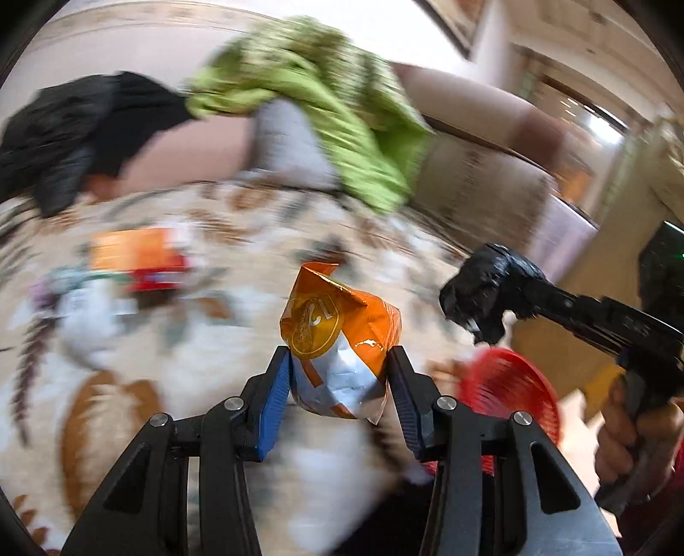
Let me know the depth of point (x=124, y=269).
a) 40.6 cm b) 83.9 cm c) 19.7 cm
c
How far apart, point to point, are point (x=213, y=400) and point (x=433, y=430)?
a) 13.1 cm b) 18.4 cm
b
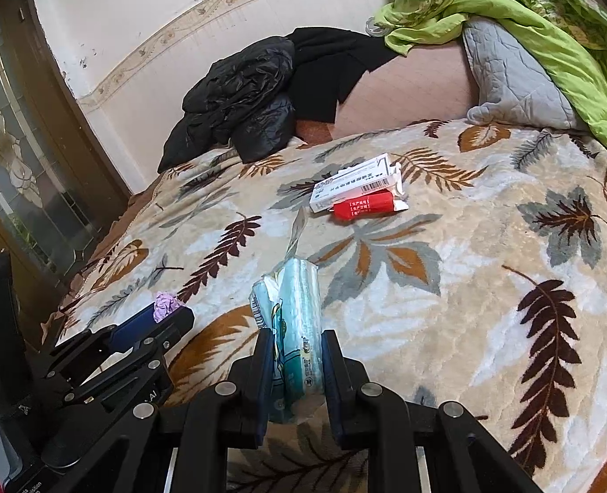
Let me know the depth of point (x=416, y=438).
a) 5.9 cm b) 9.9 cm c) 16.5 cm d) 3.6 cm
a
How far apart, point to point, are point (x=473, y=376) and point (x=388, y=173)?
a) 21.8 cm b) 83.9 cm c) 34.2 cm d) 53.5 cm
a
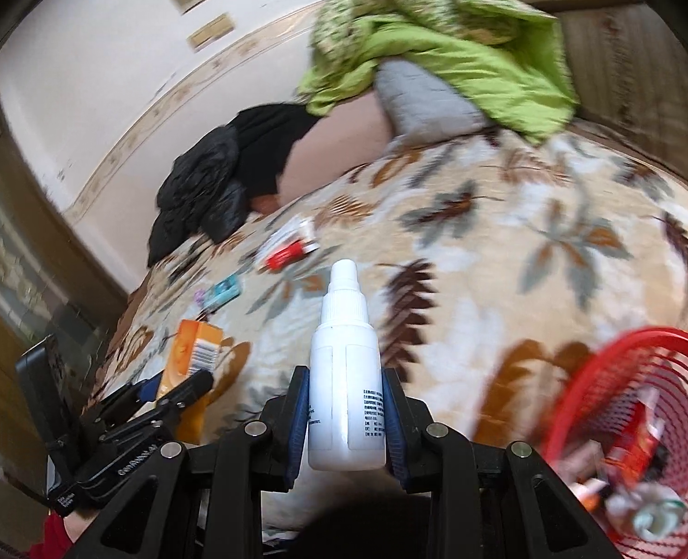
Let me know the depth of point (x=525, y=225).
a) 59.4 cm b) 130.1 cm c) 27.1 cm d) 12.4 cm
c
How far apart, point to point, are point (x=277, y=269) and point (x=177, y=166)?
a) 67.1 cm b) 230.4 cm c) 426.9 cm d) 124.3 cm
a
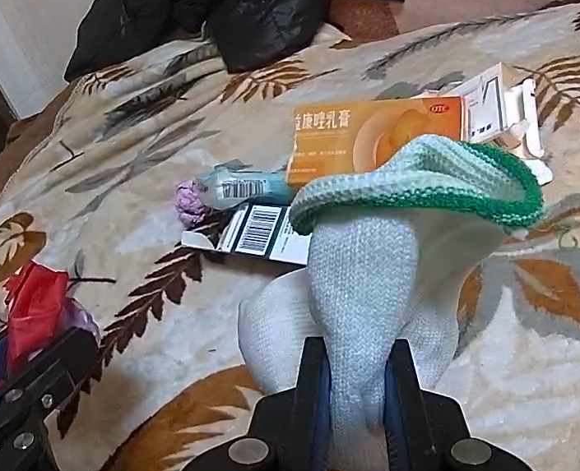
Let me know the depth of point (x=554, y=454).
a) 27.5 cm b) 15.9 cm
b
How far apart, point to point, are point (x=276, y=307) and point (x=331, y=321)?
a) 1.2 cm b) 4.3 cm c) 2.3 cm d) 0.6 cm
c
